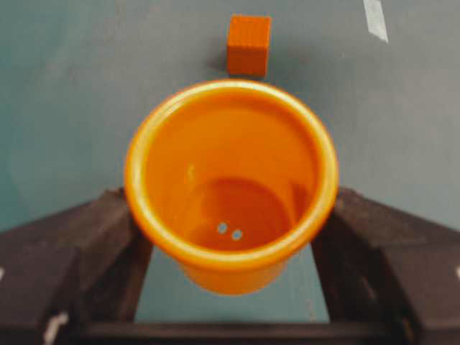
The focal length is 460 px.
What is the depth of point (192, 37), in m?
0.306
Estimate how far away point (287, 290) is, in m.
0.208
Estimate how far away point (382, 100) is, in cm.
26.9
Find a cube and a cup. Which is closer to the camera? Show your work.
Cube: at (248, 44), depth ≈ 26.3 cm
Cup: at (231, 180), depth ≈ 15.7 cm
Depths: 15.7 < 26.3
Closer: cup
